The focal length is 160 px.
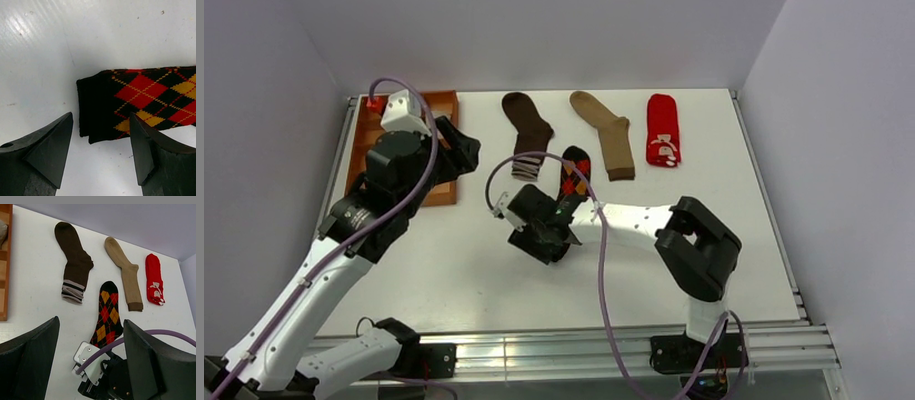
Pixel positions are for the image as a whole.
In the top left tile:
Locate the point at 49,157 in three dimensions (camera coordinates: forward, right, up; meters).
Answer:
(0.092, -0.028, -0.033)

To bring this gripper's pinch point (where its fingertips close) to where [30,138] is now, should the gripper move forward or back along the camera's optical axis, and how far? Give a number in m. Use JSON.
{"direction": "back", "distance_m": 0.059}

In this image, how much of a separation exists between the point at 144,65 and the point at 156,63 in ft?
0.042

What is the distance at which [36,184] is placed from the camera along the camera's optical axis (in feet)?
0.256

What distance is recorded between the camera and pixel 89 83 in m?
0.156

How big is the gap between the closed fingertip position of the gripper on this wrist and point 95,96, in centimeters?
2.2

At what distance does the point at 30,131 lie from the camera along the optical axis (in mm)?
178

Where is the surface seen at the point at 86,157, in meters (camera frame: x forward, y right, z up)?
(0.203, -0.015, -0.074)

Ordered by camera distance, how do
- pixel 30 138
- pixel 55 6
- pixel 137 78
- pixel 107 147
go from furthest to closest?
pixel 107 147
pixel 137 78
pixel 55 6
pixel 30 138

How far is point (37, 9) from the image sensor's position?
12.9cm

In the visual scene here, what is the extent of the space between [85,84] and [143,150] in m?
0.087

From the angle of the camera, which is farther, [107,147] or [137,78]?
[107,147]

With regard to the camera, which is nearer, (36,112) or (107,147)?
(36,112)

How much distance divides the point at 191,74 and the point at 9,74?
17.5cm

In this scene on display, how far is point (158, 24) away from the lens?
0.144 metres

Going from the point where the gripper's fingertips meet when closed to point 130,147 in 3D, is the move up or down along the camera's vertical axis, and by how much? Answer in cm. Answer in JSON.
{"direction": "down", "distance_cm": 4.6}

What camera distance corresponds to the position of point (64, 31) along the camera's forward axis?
13.8 centimetres

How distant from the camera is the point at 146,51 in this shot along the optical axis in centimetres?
15.3

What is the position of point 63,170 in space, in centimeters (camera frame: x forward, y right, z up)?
(12.0, -2.6, -5.4)

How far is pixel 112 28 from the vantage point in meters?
0.141

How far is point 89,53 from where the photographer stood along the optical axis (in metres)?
0.148

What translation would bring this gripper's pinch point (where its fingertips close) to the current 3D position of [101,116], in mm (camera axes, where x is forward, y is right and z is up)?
(19, 1, -1)

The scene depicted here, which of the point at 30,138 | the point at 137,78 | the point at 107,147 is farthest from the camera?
the point at 107,147

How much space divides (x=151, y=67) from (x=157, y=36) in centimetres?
3.0

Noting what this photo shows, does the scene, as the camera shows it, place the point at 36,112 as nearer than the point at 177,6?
No

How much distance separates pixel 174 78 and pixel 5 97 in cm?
16.8

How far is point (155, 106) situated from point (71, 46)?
0.347 ft
